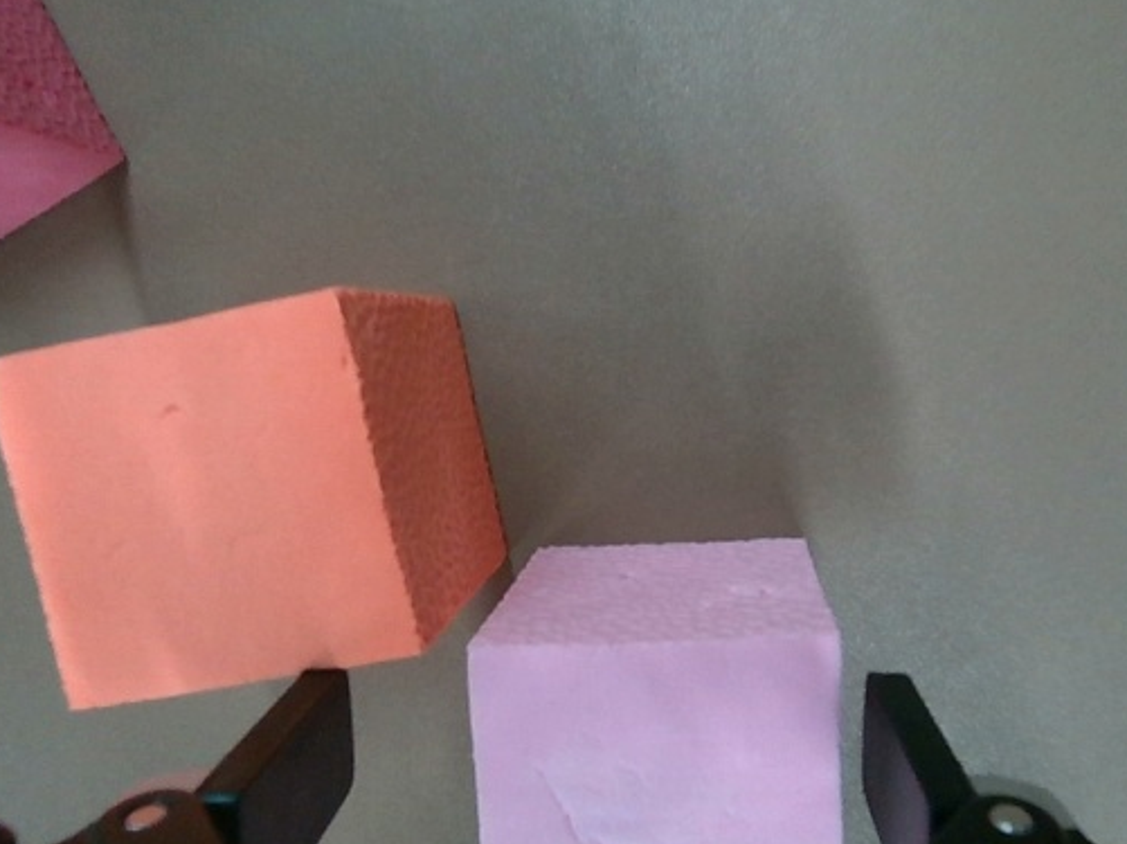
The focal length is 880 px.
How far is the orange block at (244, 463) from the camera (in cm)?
14.1
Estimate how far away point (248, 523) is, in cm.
13.9
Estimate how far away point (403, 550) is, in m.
0.141
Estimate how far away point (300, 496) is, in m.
0.138
